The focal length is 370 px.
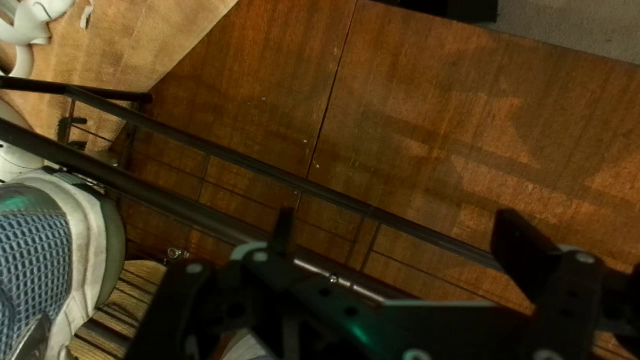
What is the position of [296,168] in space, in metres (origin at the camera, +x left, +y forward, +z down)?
(0.035, 0.540, -0.016)

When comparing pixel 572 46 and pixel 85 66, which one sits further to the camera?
pixel 85 66

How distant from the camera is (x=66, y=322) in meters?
0.23

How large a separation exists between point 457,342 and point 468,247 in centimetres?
29.9

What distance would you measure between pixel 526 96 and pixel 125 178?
17.48 inches

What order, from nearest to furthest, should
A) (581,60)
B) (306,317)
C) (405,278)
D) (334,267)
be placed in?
(306,317), (334,267), (581,60), (405,278)

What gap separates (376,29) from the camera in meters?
0.48

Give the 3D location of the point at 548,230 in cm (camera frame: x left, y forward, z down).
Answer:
(-29.2, 46.7, 6.5)

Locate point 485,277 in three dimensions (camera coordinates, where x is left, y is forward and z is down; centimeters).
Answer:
(-22.5, 49.6, 13.2)

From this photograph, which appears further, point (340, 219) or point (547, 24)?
point (340, 219)

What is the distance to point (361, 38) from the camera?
48.6 cm

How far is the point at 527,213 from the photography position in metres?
0.47

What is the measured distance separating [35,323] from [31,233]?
5.0 centimetres

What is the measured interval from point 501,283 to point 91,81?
0.68 metres

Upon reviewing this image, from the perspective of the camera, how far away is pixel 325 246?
1.792 feet

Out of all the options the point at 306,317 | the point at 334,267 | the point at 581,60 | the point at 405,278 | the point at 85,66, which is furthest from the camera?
the point at 85,66

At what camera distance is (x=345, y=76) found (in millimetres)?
500

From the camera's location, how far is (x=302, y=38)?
506mm

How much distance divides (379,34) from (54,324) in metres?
0.45

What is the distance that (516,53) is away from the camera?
443 mm

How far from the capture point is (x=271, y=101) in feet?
1.75

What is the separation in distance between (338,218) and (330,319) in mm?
456

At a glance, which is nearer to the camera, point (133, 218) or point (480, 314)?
point (480, 314)
